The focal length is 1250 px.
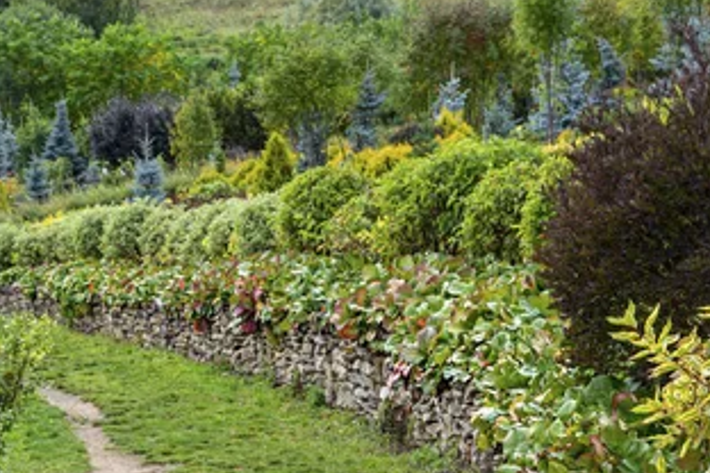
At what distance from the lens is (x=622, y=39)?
125 feet

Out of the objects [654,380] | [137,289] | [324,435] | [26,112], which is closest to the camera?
[654,380]

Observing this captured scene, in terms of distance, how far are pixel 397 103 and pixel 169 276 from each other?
19.8 meters

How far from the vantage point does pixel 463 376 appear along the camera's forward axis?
8452mm

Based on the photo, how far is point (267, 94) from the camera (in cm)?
2836

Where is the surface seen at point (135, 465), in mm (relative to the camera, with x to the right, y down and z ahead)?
(-1989, 2071, 11204)

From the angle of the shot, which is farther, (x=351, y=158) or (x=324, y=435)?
(x=351, y=158)

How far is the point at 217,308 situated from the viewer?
15750 millimetres

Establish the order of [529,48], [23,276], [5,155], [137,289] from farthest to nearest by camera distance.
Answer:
[5,155]
[529,48]
[23,276]
[137,289]

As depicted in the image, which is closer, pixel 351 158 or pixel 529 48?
pixel 351 158

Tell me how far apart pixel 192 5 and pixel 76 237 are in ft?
177

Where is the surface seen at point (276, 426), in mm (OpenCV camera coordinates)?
(-768, 1859, 12140)

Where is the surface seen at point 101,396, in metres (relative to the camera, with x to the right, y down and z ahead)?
(-3.03, 1.92, 14.79)

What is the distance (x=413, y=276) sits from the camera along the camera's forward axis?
11.1 m

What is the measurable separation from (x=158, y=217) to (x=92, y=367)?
4361 mm

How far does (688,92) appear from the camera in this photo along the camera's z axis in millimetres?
6387

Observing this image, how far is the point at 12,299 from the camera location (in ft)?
78.3

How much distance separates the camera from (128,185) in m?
30.5

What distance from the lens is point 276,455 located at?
10804 millimetres

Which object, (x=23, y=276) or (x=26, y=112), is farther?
(x=26, y=112)

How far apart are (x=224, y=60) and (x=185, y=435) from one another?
43757mm

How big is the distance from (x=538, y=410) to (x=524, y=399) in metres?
0.32

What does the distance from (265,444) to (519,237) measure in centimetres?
301
